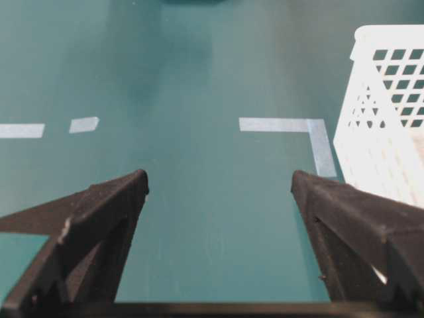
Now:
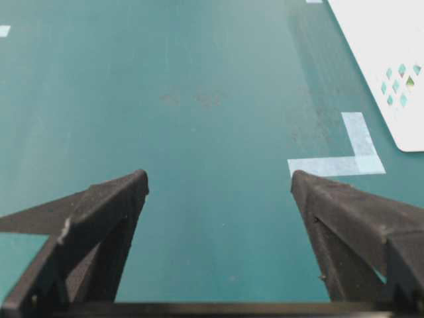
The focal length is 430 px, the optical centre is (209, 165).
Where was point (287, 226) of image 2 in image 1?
out of view
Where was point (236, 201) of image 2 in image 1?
out of view
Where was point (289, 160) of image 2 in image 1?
out of view
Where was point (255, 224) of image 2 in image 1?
out of view
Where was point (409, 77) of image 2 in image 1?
out of view
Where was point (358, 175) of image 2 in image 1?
out of view
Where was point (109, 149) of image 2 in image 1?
out of view
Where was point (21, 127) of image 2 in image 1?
out of view
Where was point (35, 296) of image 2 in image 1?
on the gripper
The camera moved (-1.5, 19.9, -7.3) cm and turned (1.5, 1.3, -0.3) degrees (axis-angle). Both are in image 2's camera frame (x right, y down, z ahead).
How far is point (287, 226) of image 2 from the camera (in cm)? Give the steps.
Same point in image 1: out of view, so can't triangulate
Depth ≈ 29.1 cm
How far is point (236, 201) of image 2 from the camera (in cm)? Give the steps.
Same point in image 1: out of view, so can't triangulate
Depth ≈ 30.1 cm
